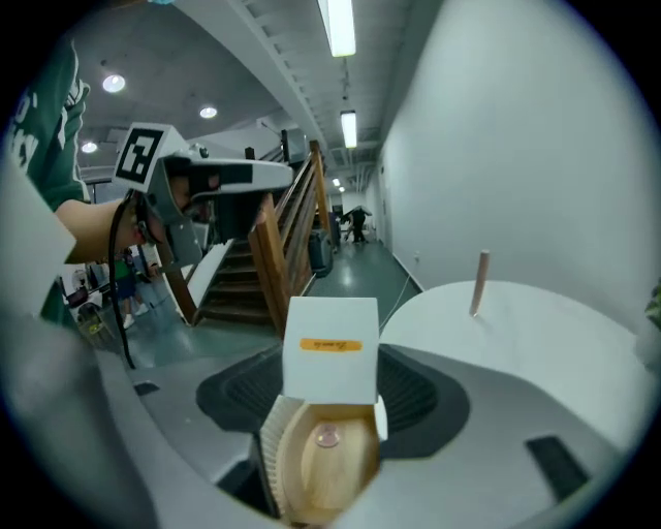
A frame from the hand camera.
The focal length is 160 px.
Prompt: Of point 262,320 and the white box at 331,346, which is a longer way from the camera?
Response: point 262,320

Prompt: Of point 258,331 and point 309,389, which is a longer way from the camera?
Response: point 258,331

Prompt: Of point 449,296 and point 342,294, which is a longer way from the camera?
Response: point 342,294

